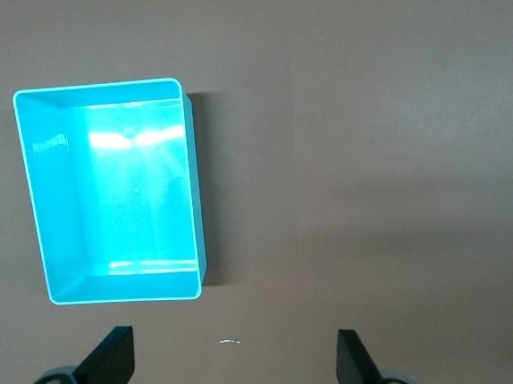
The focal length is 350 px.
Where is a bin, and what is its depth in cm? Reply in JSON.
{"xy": [192, 188], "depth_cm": 52.5}
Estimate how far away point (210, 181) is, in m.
0.597
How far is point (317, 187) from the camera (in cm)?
59.3
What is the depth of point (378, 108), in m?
0.567
